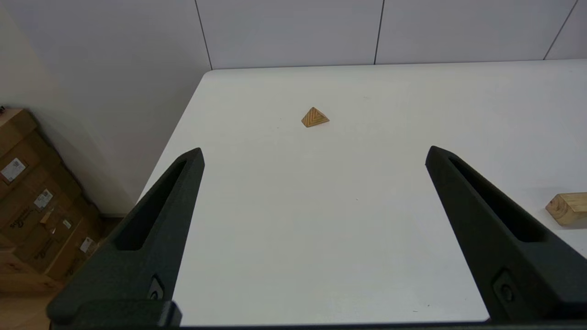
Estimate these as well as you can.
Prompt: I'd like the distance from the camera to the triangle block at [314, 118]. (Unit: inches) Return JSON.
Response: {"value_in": 21.7}

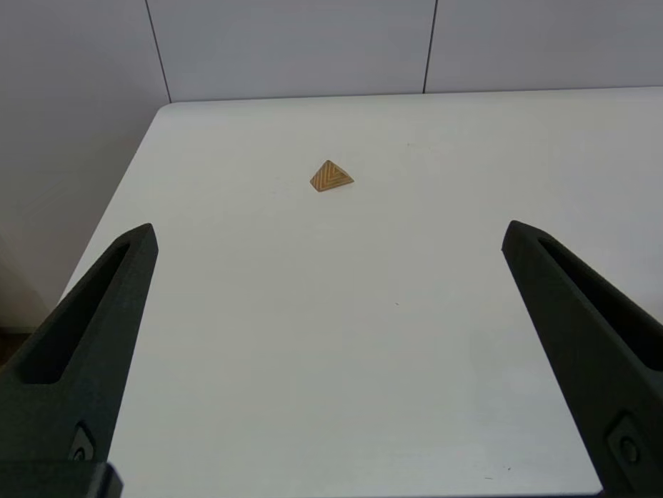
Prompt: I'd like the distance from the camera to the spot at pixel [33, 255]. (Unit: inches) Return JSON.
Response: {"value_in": 37.1}

